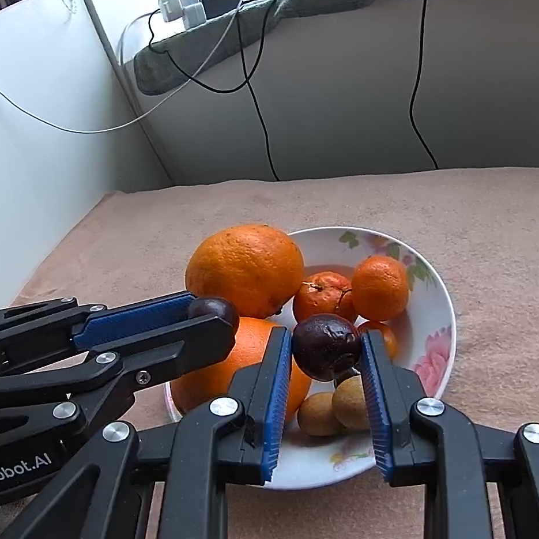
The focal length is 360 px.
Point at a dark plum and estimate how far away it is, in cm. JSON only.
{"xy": [327, 342], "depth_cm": 11.3}
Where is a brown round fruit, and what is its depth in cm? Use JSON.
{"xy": [317, 419], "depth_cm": 15.9}
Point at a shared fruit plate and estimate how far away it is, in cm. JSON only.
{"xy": [426, 328], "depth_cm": 18.4}
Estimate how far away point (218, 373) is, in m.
0.144
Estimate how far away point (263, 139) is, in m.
0.512
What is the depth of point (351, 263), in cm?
23.9
